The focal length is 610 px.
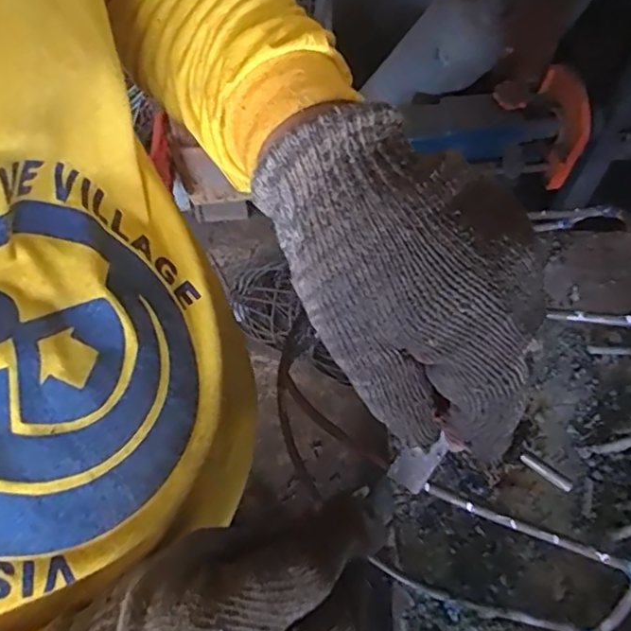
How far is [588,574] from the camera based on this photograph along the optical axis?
1.089ft

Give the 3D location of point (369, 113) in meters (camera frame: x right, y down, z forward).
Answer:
(0.021, -0.079, 0.238)

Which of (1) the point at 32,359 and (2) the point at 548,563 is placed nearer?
(1) the point at 32,359

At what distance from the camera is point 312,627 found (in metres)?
0.22

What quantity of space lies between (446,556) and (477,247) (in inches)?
7.63

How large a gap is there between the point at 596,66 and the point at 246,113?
4.040 ft

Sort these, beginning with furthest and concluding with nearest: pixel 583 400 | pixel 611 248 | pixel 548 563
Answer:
pixel 611 248, pixel 583 400, pixel 548 563

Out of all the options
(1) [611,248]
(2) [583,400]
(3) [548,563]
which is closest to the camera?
(3) [548,563]

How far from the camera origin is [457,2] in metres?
1.06

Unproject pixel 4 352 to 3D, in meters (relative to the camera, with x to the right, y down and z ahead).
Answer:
(-0.110, 0.013, 0.215)

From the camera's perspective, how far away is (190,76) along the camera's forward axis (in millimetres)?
283

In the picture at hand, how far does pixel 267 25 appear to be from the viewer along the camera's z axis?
0.26m

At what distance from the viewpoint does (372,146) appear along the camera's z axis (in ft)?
0.77

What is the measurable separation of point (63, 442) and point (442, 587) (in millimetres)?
209

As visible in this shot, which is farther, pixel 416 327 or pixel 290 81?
pixel 290 81

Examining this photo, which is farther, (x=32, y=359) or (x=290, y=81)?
(x=290, y=81)

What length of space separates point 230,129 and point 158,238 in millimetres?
62

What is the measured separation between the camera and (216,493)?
0.32 metres

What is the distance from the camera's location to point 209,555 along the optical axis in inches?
9.60

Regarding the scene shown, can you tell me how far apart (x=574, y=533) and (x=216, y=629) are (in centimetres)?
22.2

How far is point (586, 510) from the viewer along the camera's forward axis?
34.2cm

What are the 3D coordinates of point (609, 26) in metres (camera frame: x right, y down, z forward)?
(0.583, -0.572, 1.205)

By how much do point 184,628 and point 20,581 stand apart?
0.247 feet
